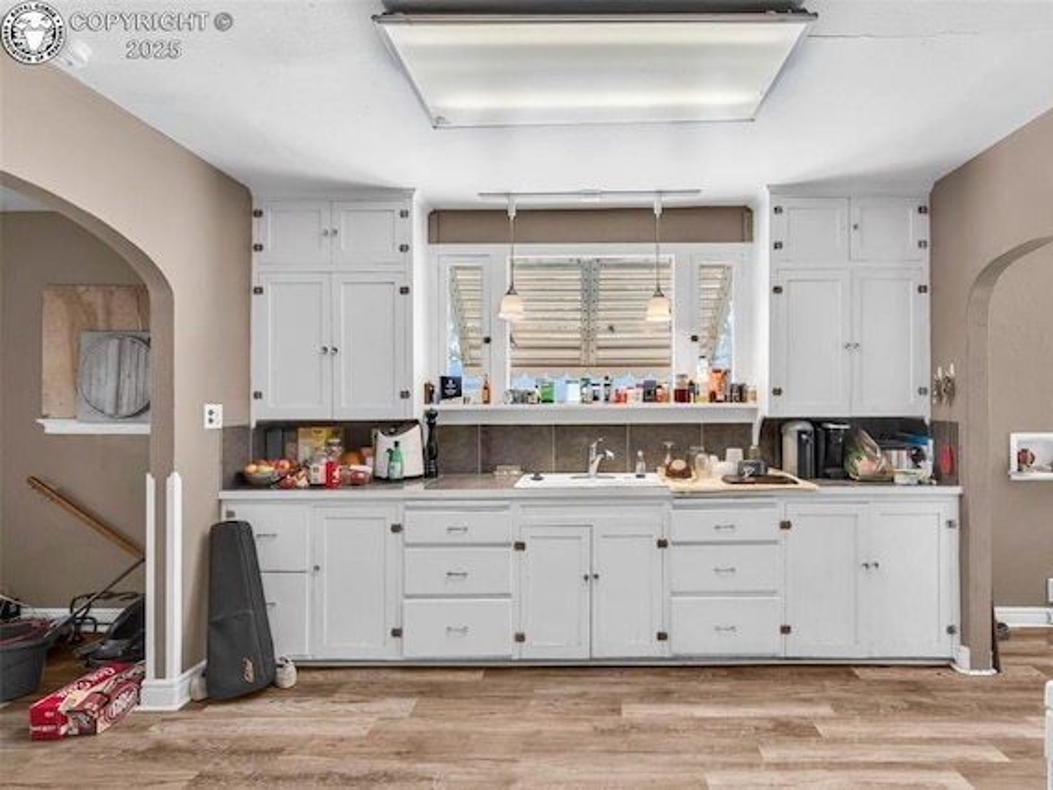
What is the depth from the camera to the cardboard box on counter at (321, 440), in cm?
418.8
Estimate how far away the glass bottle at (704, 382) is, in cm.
427.0
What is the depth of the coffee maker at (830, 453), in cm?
412.5
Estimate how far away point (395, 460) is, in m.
4.000
